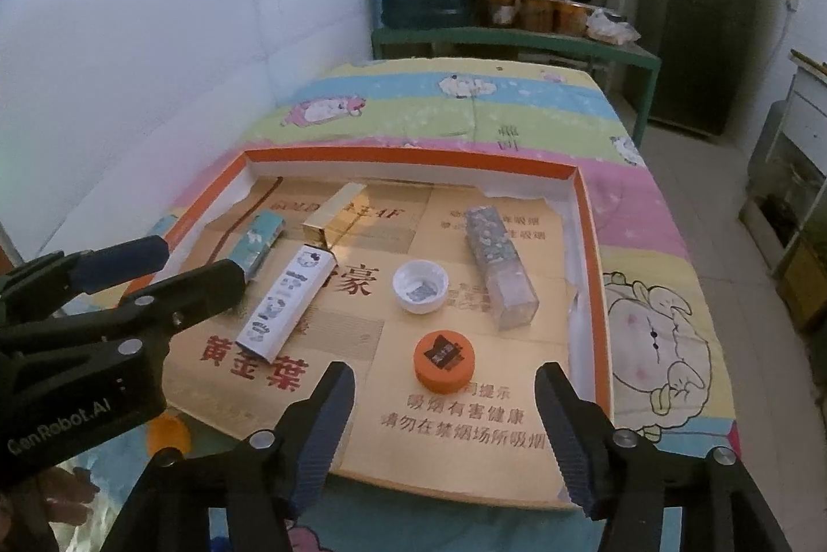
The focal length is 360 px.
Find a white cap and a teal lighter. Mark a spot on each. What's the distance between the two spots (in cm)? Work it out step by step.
White cap: pixel (421, 286), depth ≈ 19.8 cm
Teal lighter: pixel (260, 239), depth ≈ 21.7 cm
Gap in the image plane ≈ 11.7 cm
Depth gap = 21.7 - 19.8 = 1.9 cm
Distance = √(gap in the image plane² + depth gap²) = √(11.7² + 1.9²) = 11.9 cm
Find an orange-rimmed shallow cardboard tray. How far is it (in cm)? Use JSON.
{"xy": [589, 250], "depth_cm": 19.6}
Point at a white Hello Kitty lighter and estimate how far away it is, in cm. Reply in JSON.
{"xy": [287, 302], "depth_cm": 18.6}
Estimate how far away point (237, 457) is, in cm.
6.3
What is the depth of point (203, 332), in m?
0.186
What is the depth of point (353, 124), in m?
0.375
